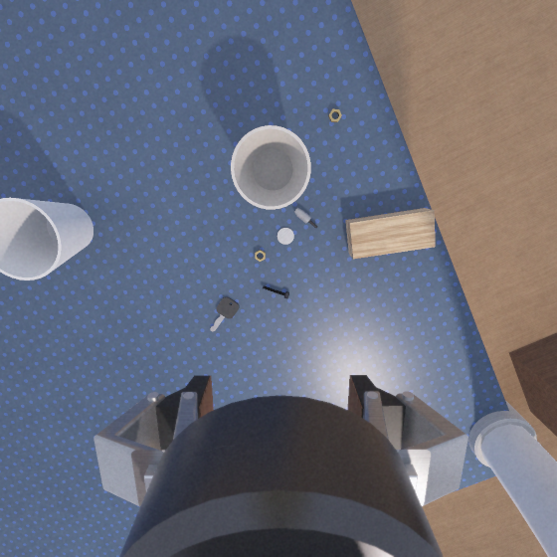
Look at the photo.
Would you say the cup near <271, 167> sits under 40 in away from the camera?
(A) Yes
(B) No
A
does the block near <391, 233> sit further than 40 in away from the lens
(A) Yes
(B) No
B
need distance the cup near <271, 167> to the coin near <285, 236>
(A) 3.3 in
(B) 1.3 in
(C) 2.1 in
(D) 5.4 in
A
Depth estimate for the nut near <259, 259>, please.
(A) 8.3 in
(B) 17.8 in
B
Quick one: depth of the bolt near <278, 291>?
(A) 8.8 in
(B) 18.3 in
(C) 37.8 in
B
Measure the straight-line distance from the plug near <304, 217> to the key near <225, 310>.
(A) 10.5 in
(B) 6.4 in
B
